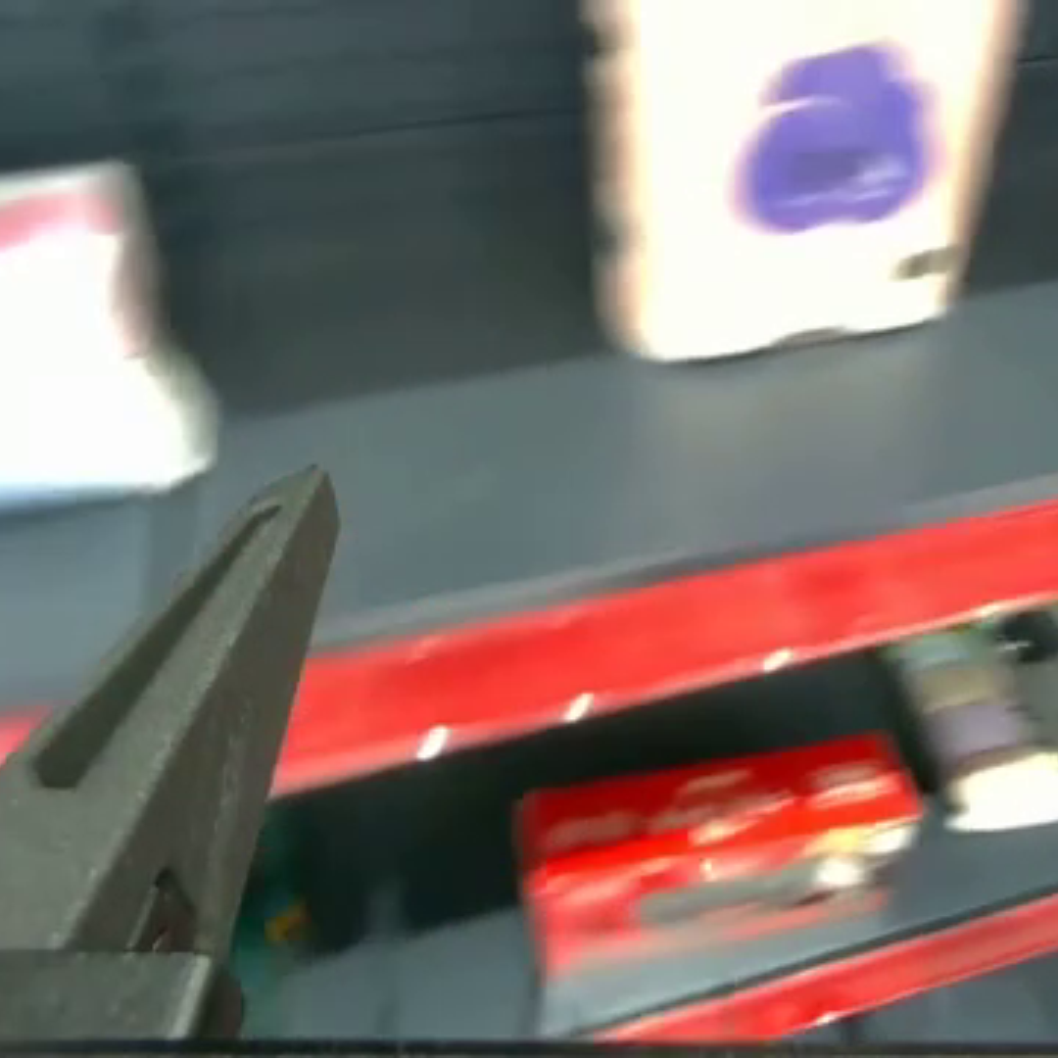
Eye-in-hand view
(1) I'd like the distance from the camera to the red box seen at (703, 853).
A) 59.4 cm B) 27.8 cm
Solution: A
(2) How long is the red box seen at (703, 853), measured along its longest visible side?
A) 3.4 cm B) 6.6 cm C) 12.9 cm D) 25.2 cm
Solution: D
